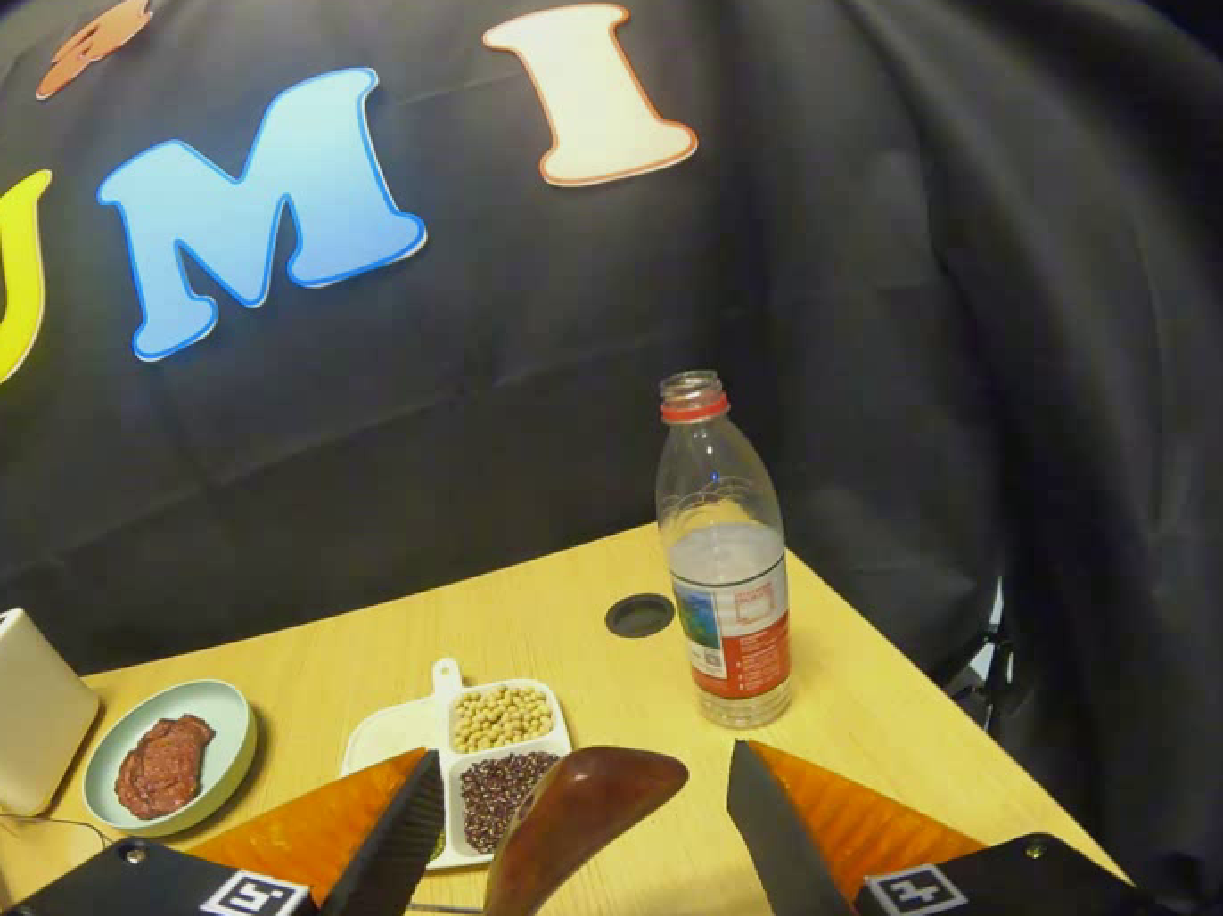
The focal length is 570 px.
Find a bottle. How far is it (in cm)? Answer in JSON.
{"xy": [715, 510], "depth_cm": 23.7}
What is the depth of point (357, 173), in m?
0.433
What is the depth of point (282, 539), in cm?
55.1
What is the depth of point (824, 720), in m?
0.273
